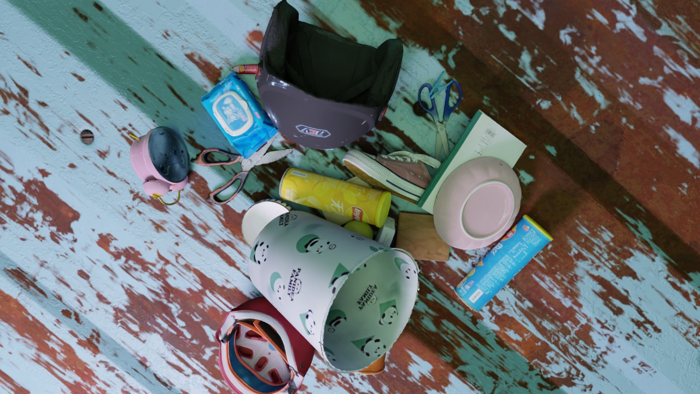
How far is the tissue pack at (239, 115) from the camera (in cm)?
99.5
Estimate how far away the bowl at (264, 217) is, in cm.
104.0
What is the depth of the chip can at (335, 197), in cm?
98.5
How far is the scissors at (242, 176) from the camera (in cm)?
104.5
